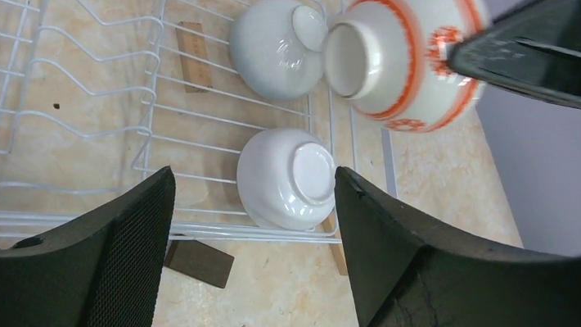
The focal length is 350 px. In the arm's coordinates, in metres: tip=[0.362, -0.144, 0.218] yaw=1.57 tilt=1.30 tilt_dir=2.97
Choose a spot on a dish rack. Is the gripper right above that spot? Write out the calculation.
Dish rack: pixel (53, 111)
Spot straight below the gripper: (133, 224)
Error right in the image ≈ -0.079 m
Error up in the image ≈ 0.087 m
Image right, in the arm's axes = (cos(yaw), sin(yaw)) = (cos(1.57), sin(1.57)) = (0.001, 1.000)
Image up, in the arm's axes = (-sin(yaw), cos(yaw)) = (-1.000, 0.001)
Move = error right · image right + error up · image up = -0.079 · (0.001, 1.000) + 0.087 · (-1.000, 0.001) = (-0.087, -0.079) m
Goal = tip + move = (0.362, -0.144) + (-0.087, -0.079) = (0.275, -0.223) m
Distance to move = √((-0.087)² + (-0.079)²) = 0.118 m
Lined up (within 0.02 m)? 0.118 ≥ 0.02, so no
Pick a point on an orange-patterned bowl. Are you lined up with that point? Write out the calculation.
Orange-patterned bowl: pixel (424, 11)
Spot straight below the gripper: (133, 224)
Error right in the image ≈ 0.087 m
Error up in the image ≈ 0.098 m
Image right, in the arm's axes = (cos(yaw), sin(yaw)) = (cos(1.57), sin(1.57)) = (0.001, 1.000)
Image up, in the arm's axes = (-sin(yaw), cos(yaw)) = (-1.000, 0.001)
Move = error right · image right + error up · image up = 0.087 · (0.001, 1.000) + 0.098 · (-1.000, 0.001) = (-0.098, 0.087) m
Goal = tip + move = (0.362, -0.144) + (-0.098, 0.087) = (0.264, -0.057) m
Distance to move = √((-0.098)² + 0.087²) = 0.131 m
Lined up (within 0.02 m)? 0.131 ≥ 0.02, so no
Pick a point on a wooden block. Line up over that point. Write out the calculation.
Wooden block: pixel (190, 42)
Spot straight below the gripper: (133, 224)
Error right in the image ≈ 0.029 m
Error up in the image ≈ 0.187 m
Image right, in the arm's axes = (cos(yaw), sin(yaw)) = (cos(1.57), sin(1.57)) = (0.001, 1.000)
Image up, in the arm's axes = (-sin(yaw), cos(yaw)) = (-1.000, 0.001)
Move = error right · image right + error up · image up = 0.029 · (0.001, 1.000) + 0.187 · (-1.000, 0.001) = (-0.187, 0.029) m
Goal = tip + move = (0.362, -0.144) + (-0.187, 0.029) = (0.175, -0.115) m
Distance to move = √((-0.187)² + 0.029²) = 0.189 m
Already lined up (within 0.02 m)? 0.189 ≥ 0.02, so no
